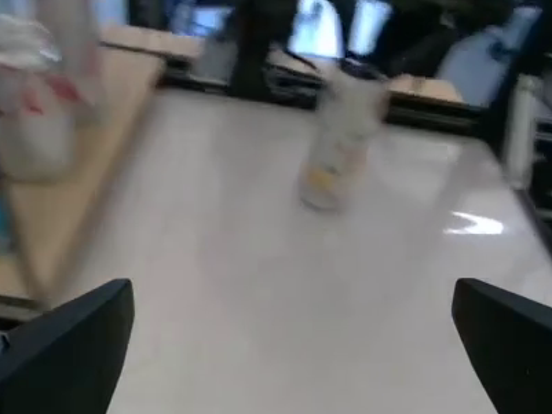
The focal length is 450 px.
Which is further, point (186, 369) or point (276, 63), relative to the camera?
point (276, 63)

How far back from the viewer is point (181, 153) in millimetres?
544

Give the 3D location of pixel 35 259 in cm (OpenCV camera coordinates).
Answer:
(-18.7, 4.0, 33.3)

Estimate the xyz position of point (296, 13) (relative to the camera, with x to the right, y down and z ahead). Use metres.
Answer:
(0.025, -0.245, 0.573)

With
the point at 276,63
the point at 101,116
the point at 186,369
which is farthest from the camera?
the point at 276,63

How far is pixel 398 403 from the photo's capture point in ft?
1.168

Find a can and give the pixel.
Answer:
[339,143]

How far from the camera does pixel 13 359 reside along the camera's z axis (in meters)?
0.063

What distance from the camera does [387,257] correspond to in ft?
1.571

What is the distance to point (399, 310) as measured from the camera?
42.9cm

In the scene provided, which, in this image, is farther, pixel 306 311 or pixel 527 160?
pixel 527 160

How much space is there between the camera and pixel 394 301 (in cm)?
43.5

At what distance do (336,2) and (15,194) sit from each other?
12.87 inches

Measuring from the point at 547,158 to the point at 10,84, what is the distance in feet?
2.221

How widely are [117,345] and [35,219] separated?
0.316 m

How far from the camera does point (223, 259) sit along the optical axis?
1.418 ft

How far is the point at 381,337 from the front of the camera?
1.316 feet

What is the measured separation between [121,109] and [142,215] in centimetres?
13.6
